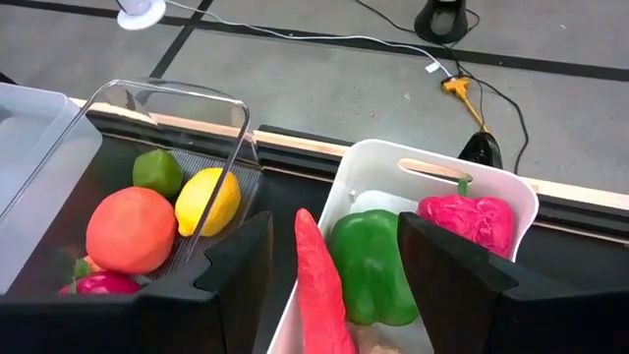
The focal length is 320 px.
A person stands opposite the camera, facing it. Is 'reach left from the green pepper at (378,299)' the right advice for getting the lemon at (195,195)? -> No.
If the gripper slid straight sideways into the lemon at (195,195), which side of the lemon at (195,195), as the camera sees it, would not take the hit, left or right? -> Left.
